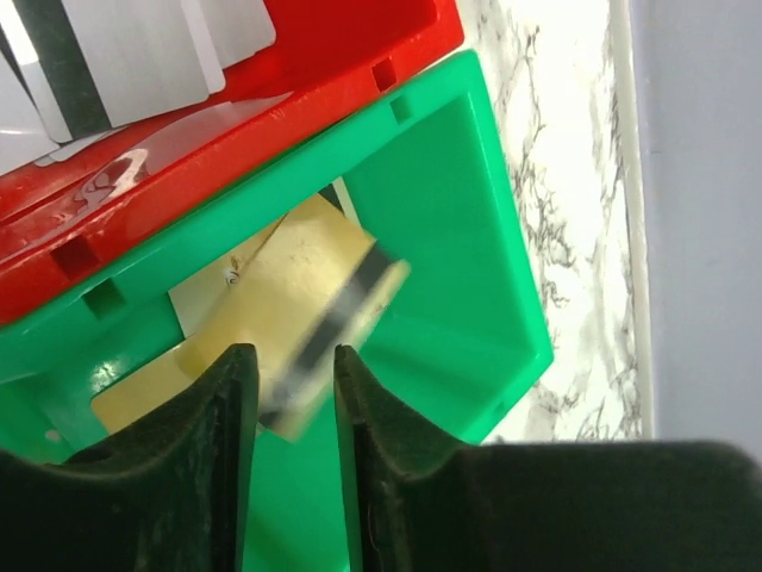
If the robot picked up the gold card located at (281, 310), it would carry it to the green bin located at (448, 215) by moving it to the right in the frame.
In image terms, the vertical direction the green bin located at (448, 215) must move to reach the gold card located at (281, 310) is down.
